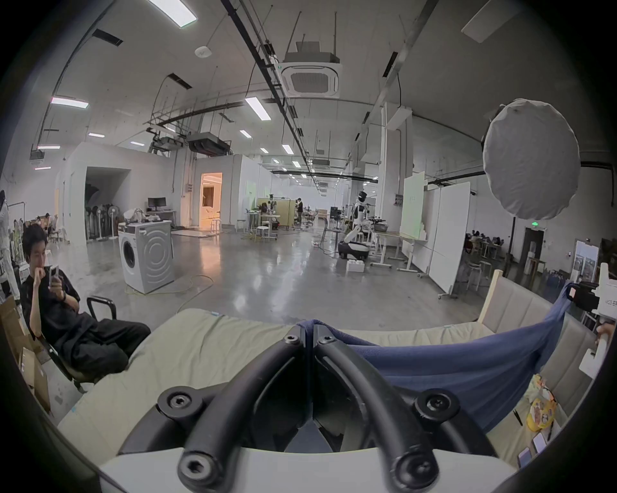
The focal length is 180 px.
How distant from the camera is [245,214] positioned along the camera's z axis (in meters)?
6.82

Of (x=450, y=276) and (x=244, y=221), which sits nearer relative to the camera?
(x=450, y=276)

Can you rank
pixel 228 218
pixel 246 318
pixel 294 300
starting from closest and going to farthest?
1. pixel 246 318
2. pixel 294 300
3. pixel 228 218

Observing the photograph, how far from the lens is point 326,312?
6.310 ft

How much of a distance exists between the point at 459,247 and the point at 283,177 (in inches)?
277.58

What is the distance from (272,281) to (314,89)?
131.65 inches

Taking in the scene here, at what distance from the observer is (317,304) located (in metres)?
2.08

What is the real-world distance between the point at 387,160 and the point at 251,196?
532.5cm

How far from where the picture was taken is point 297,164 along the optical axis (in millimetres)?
7210

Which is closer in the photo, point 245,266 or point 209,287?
point 209,287

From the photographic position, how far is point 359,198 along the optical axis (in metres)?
3.90

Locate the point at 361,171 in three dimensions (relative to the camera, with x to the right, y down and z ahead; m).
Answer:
(2.162, -3.156, 6.971)

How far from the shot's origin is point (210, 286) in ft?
7.21

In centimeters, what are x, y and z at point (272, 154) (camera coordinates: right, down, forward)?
(-154.3, -402.4, 715.6)

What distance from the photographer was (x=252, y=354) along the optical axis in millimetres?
662

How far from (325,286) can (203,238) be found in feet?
14.24

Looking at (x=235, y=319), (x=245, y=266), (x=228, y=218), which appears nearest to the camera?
(x=235, y=319)

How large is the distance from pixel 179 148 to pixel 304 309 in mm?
7663

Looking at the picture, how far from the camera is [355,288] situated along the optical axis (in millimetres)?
2618

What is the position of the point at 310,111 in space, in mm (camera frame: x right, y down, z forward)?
(68, -5115, 5642)

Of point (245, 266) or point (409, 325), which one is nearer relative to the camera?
point (409, 325)

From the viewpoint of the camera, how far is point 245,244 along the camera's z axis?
4.76 metres

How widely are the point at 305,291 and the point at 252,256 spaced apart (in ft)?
6.15
